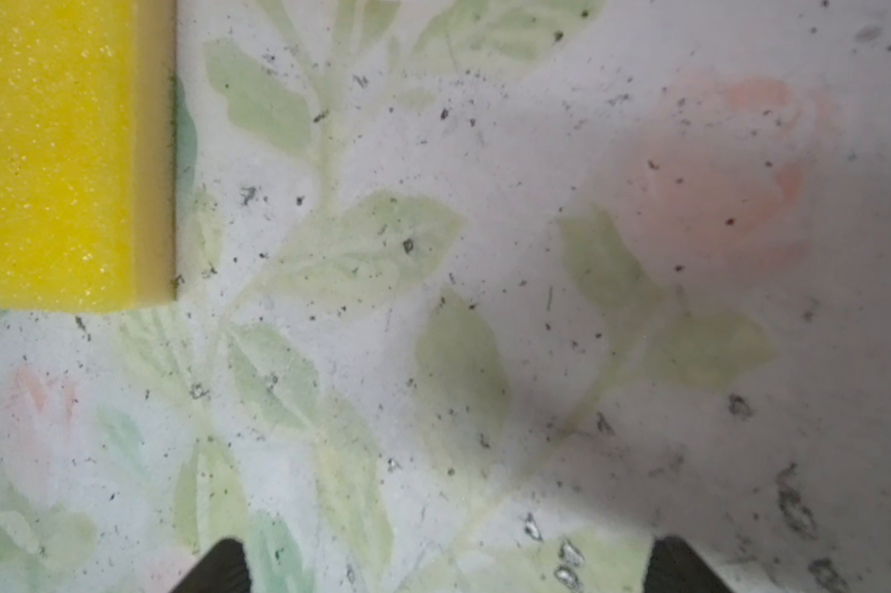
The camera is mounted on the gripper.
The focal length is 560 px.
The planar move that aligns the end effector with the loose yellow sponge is 10.8 centimeters left and 5.3 centimeters up.
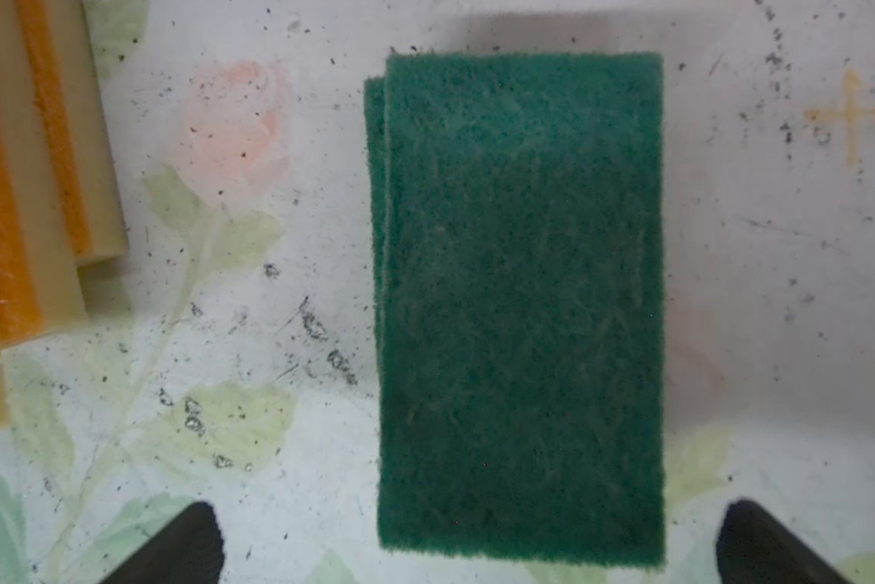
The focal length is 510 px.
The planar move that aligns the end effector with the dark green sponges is 1.4 centimeters right and 1.4 centimeters up.
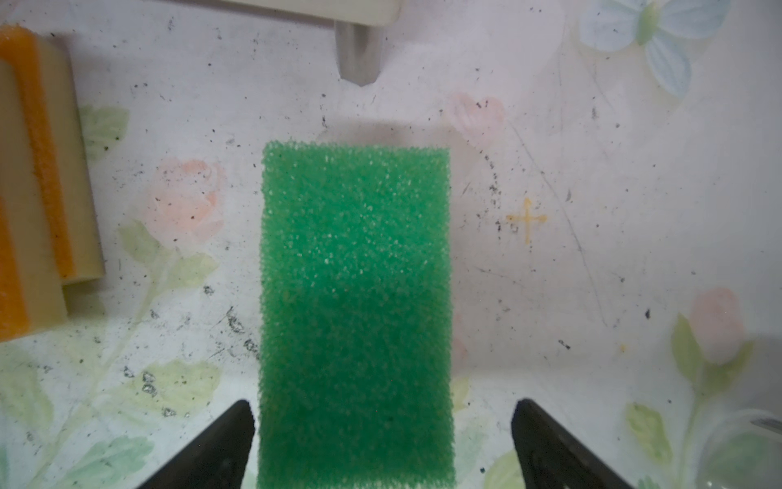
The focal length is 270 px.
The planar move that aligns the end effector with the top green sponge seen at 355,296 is 0.9 centimeters left and 3.4 centimeters up.
